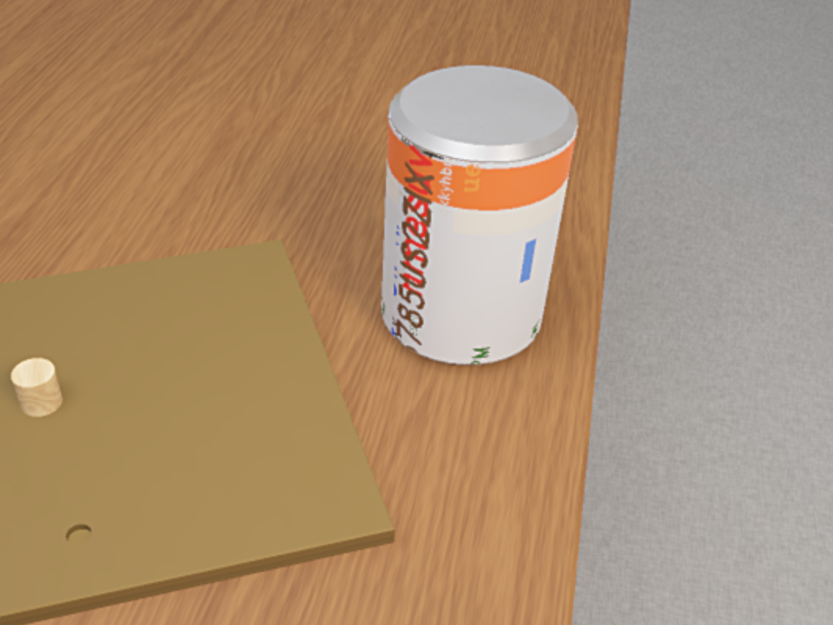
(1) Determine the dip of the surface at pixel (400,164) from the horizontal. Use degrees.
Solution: 90
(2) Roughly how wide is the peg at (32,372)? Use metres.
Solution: 0.017
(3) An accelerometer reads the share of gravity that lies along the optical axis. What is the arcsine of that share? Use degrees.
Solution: 39
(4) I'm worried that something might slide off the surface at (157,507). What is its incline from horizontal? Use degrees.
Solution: 0
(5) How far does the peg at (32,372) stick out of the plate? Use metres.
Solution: 0.017
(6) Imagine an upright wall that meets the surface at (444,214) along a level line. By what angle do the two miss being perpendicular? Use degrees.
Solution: 90
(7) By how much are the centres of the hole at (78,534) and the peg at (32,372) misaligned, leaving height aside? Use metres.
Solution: 0.074
